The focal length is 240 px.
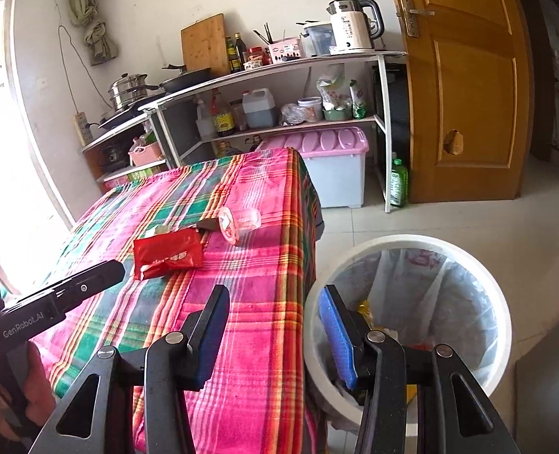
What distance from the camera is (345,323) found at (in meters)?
0.085

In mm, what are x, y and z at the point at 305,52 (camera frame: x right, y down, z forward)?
(125, -802, 883)

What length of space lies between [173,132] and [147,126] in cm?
16.4

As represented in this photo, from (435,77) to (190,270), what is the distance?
1087mm

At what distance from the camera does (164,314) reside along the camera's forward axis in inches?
8.27

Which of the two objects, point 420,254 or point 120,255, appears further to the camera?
point 120,255

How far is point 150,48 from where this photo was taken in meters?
1.083

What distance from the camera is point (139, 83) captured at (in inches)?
40.42

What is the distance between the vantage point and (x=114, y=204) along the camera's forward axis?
1.664 ft

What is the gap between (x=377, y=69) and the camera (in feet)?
3.206

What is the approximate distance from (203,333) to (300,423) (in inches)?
4.47

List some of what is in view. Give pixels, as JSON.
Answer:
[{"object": "brown wooden door", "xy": [469, 87]}, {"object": "white kettle", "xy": [354, 27]}]

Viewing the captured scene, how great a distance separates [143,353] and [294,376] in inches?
4.69

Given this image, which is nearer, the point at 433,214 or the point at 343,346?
the point at 343,346

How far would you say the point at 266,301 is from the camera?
207 mm

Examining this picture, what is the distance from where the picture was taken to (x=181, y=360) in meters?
0.065

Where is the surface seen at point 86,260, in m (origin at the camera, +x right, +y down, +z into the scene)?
(-0.347, 0.059, 0.326)

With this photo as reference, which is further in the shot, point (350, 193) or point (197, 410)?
point (350, 193)
